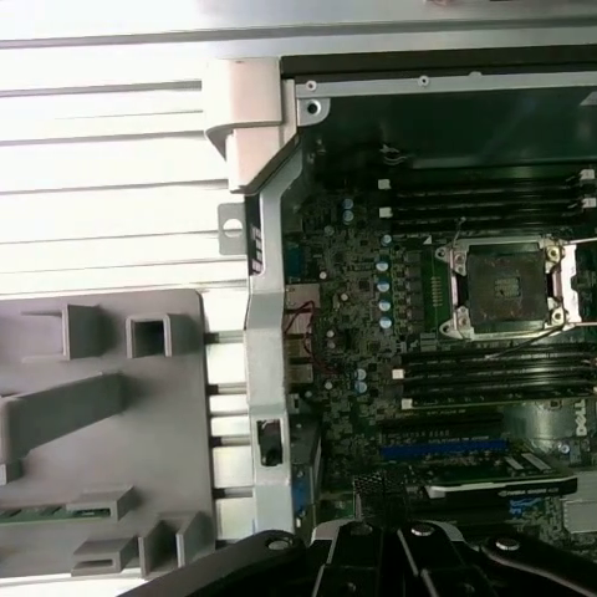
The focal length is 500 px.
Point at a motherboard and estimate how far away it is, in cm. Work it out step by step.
Pixel: (490, 322)
Endpoints: (487, 169), (496, 526)
Apparent size = sqrt((496 - 487)^2 + (526 - 169)^2) = 357 px
Real size ≈ 26.3 cm
Distance from the camera = focal length * real size / apparent size = 500 * 26.3 / 357 = 36.8 cm
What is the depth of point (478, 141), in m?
0.313
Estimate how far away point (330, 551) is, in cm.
10.3
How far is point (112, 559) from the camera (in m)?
0.346
